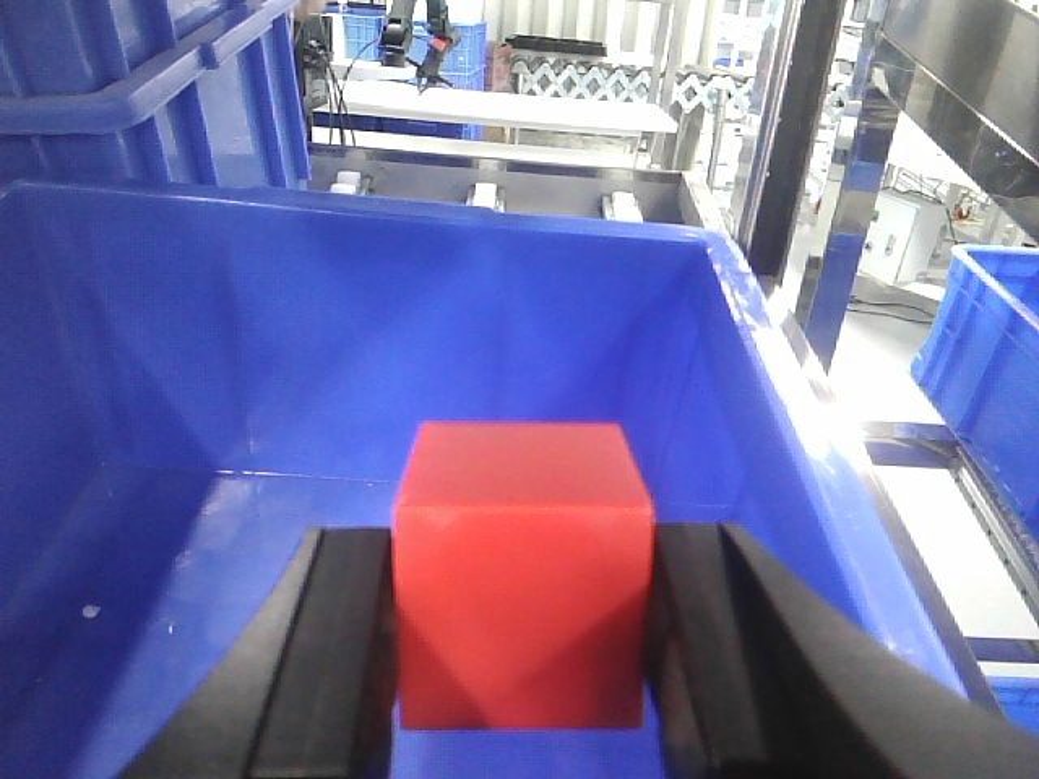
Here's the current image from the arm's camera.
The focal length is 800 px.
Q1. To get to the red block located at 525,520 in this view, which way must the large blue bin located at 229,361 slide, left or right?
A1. Right

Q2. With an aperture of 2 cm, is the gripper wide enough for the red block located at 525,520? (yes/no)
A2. No

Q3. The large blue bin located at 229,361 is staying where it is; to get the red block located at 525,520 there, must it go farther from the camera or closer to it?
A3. Farther

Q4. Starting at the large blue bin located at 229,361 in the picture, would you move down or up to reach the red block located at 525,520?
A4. Down

